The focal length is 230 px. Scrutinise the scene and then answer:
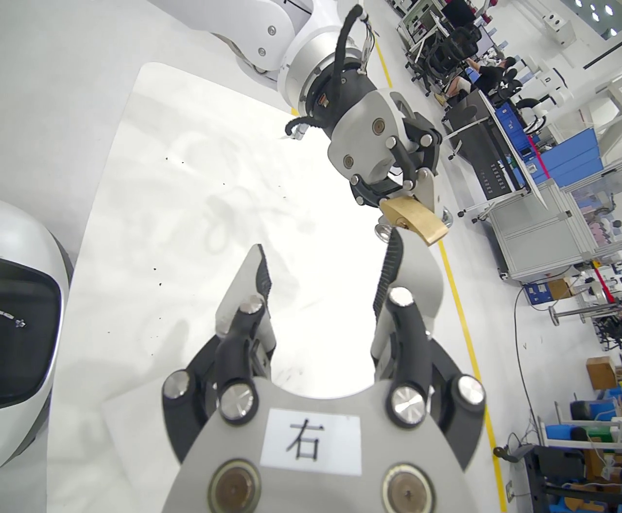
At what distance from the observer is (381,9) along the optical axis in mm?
4690

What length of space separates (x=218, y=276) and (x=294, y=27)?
285 mm

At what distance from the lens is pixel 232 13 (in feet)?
0.573

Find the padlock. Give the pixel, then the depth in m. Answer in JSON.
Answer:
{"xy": [412, 219], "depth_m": 0.167}

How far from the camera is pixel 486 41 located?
358.0 centimetres

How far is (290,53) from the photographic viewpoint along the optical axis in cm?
18.2

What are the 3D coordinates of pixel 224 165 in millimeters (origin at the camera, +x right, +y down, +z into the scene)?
(-155, -132, 384)

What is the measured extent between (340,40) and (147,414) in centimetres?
38.0

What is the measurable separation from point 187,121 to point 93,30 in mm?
1646

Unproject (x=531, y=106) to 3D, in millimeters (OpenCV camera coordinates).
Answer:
(2969, -1909, 2983)

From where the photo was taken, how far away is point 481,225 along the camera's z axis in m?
3.021

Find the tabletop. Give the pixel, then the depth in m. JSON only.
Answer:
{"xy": [194, 193], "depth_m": 0.339}

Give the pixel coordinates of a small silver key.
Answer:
(384,231)

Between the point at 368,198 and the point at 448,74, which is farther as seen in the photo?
the point at 448,74

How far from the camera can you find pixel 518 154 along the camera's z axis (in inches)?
90.42

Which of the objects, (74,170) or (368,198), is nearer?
(368,198)

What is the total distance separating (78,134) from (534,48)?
772.8cm

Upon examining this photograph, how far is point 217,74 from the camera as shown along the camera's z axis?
149.2 centimetres

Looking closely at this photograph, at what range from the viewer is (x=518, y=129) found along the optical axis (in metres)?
2.373

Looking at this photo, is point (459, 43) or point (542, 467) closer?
point (542, 467)
